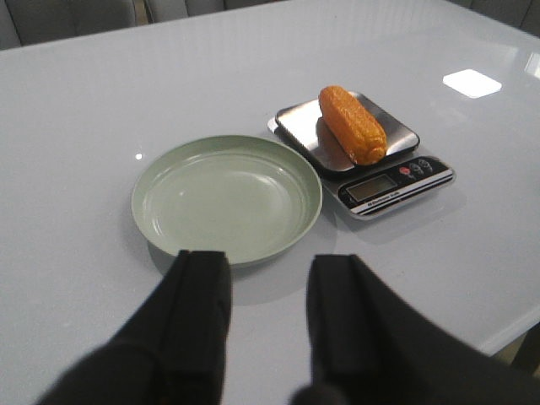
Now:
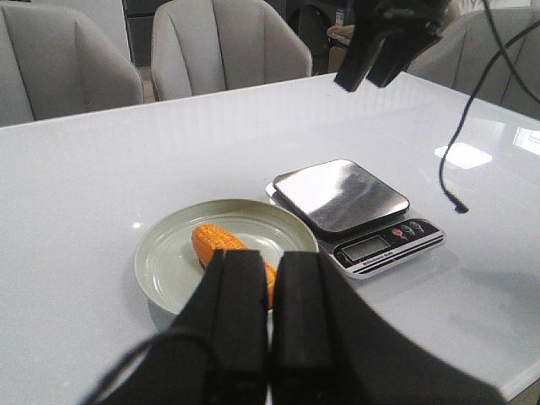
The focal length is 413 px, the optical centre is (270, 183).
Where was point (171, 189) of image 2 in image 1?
[168, 123]
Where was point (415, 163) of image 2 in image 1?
[427, 94]
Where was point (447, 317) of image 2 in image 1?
[452, 259]
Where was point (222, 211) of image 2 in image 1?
[221, 148]
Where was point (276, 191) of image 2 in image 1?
[278, 126]
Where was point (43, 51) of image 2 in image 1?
out of view
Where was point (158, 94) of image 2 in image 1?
[151, 14]
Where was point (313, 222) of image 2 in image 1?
[317, 160]
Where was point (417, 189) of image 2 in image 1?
[425, 123]
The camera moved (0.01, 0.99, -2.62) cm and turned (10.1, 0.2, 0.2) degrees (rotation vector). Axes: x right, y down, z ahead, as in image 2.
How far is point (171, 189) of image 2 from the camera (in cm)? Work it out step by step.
Match in image 1: (168, 123)
Lens distortion: small
With the camera's turn undone = (168, 123) rotated by (-10.1, -0.2, -0.2) degrees = (167, 197)
Disparity in y = 197 - 189 = 8 px, too small to triangulate
Estimated depth: about 61.1 cm
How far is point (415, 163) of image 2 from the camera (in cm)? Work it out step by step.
Match in image 1: (427, 94)
Lens distortion: small
With the camera's turn undone = (427, 94) rotated by (-10.1, -0.2, -0.2) degrees = (422, 168)
Disparity in x = 422 - 415 = 7 px, too small to triangulate
Estimated depth: about 69.2 cm
